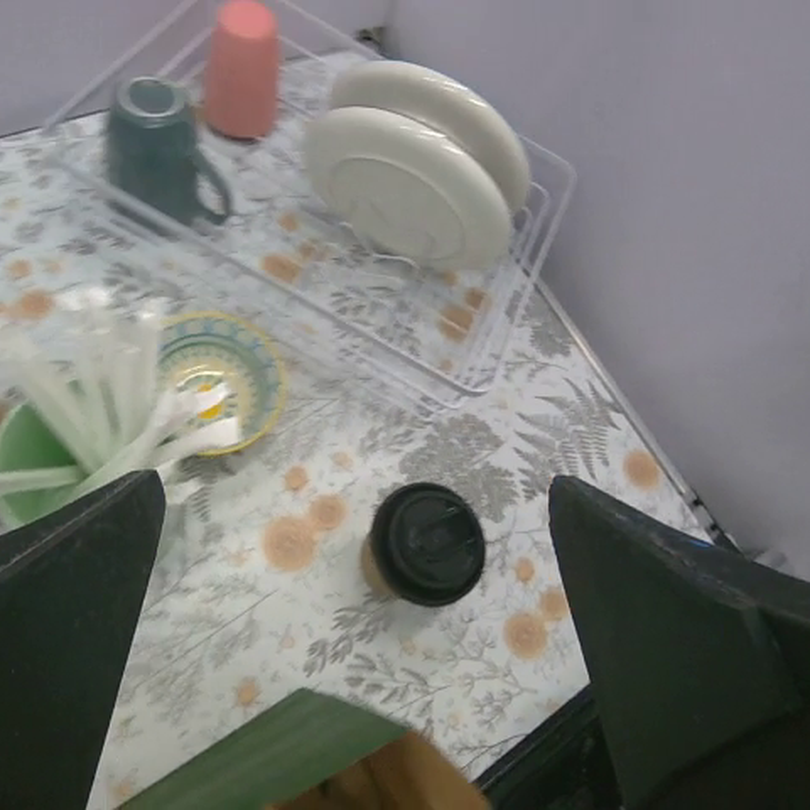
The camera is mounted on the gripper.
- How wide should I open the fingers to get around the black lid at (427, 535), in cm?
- About 7.9 centimetres.
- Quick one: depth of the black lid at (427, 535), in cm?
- 47.2 centimetres or so.
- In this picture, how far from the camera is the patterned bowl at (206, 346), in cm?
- Depth: 56.6 centimetres.
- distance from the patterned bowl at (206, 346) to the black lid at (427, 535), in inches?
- Roughly 9.8 inches in a straight line.
